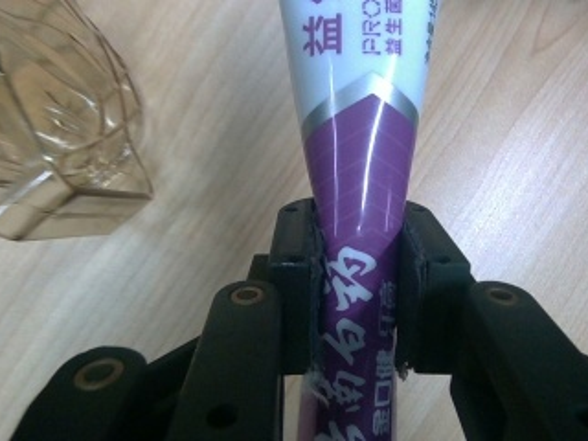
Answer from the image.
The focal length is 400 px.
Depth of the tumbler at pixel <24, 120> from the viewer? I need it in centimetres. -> Around 10 centimetres.
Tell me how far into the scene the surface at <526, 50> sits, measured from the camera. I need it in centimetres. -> The camera is 18 centimetres from the surface at <526, 50>.
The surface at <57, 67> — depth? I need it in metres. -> The depth is 0.12 metres.
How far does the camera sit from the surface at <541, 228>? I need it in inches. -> I'd estimate 7 inches.
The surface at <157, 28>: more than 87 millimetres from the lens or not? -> Yes.
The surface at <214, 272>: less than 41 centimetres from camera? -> Yes.
